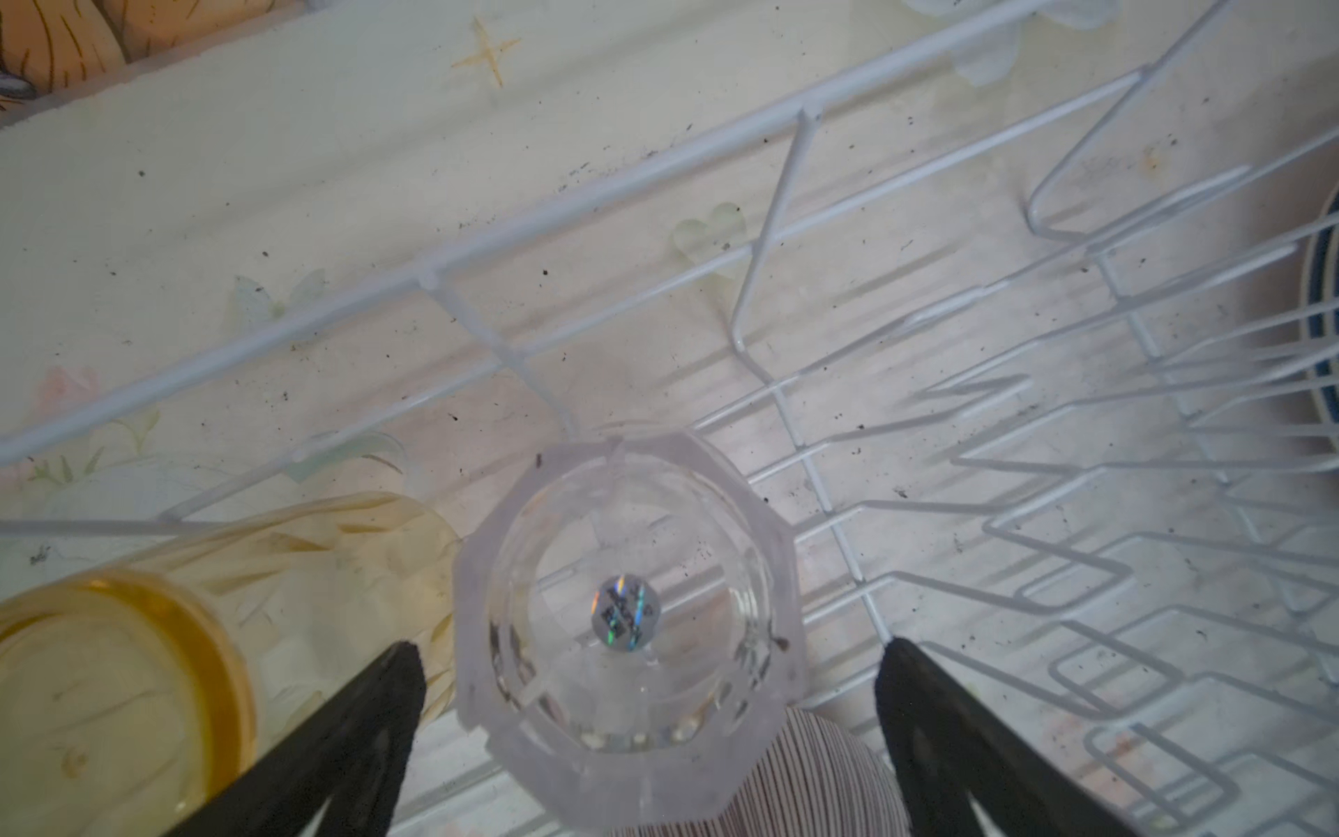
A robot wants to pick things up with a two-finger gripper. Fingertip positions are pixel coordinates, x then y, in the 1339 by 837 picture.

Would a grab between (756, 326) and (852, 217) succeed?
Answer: No

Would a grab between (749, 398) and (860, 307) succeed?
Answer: No

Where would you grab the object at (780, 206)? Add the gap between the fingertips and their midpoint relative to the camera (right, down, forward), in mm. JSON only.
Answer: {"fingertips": [[741, 218], [815, 186]], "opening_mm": 30, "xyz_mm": [47, -70, 176]}

